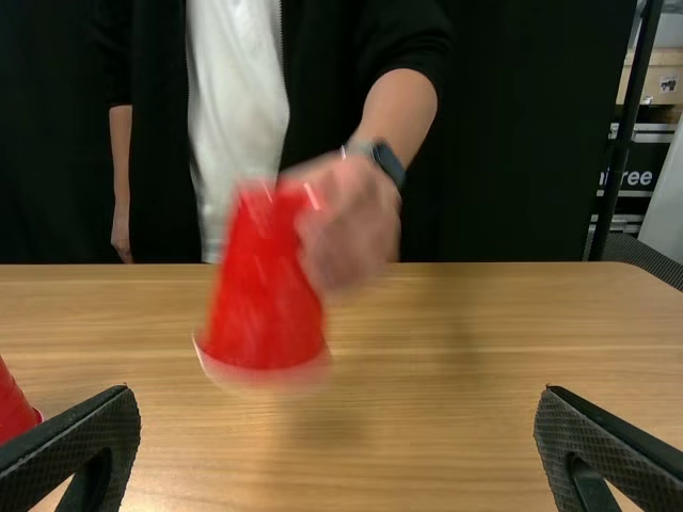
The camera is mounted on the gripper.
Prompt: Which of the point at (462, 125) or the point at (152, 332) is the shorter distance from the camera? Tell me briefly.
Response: The point at (152, 332) is in front.

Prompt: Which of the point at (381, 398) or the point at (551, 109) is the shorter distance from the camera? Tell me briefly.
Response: The point at (381, 398) is in front.

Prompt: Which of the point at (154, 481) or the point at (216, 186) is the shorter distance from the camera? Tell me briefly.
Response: The point at (154, 481) is in front.

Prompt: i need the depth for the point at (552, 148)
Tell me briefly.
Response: Estimated at 864 millimeters.

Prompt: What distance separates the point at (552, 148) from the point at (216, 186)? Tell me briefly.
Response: I get 689 millimeters.

